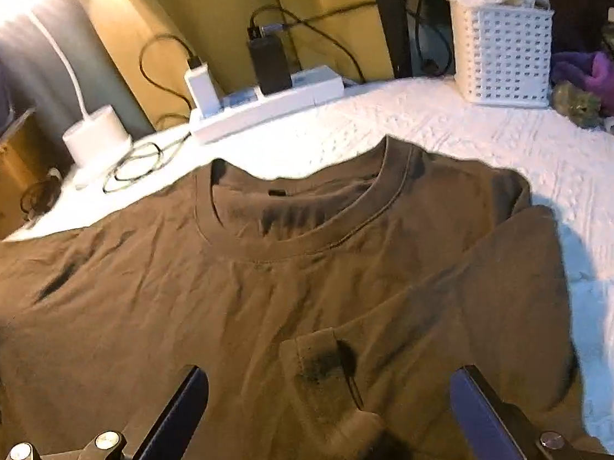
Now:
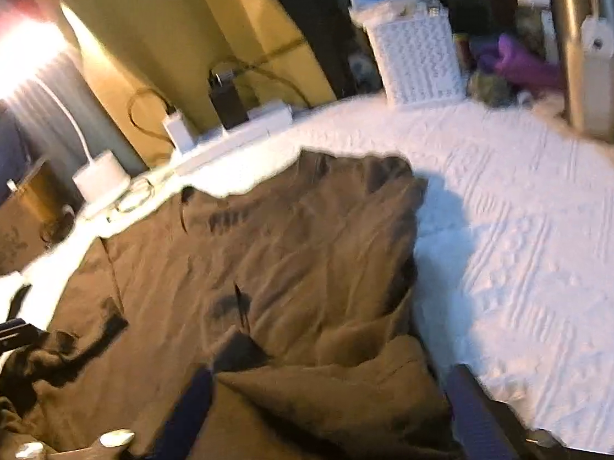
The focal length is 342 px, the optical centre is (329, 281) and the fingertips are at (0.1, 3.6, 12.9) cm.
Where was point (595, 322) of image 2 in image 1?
out of view
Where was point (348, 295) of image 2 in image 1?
[504, 367]
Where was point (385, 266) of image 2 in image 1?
[553, 333]
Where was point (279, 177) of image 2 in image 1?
[350, 166]
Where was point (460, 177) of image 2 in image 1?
[574, 210]
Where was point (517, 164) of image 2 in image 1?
out of view
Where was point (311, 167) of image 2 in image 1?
[403, 164]
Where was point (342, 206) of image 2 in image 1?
[457, 228]
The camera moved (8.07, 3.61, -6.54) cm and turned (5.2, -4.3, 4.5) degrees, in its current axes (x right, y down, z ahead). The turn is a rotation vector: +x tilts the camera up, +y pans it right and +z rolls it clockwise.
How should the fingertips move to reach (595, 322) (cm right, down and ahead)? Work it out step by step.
In image 1: out of view, so can't triangulate
Depth by eye ≈ 13.7 cm
Right of the camera ≈ 13.8 cm
Down from the camera ≈ 2.2 cm
Offset = (right, down, depth) − fingertips = (13.8, 2.2, 13.7) − (0.1, 3.6, 12.9) = (13.7, -1.4, 0.8) cm
Between the fingers? no
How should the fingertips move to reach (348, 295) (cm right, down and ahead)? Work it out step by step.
In image 1: (504, 367)
Lens distortion: too large to triangulate
Depth by eye ≈ 19.5 cm
Right of the camera = (x − centre x) × depth ÷ focal length = (348 − 329) × 19.5 ÷ 342 = 1.1 cm
Down from the camera = (y − centre y) × depth ÷ focal length = (295 − 281) × 19.5 ÷ 342 = 0.8 cm
Offset = (right, down, depth) − fingertips = (1.1, 0.8, 19.5) − (0.1, 3.6, 12.9) = (1.0, -2.8, 6.6) cm
Between the fingers? no
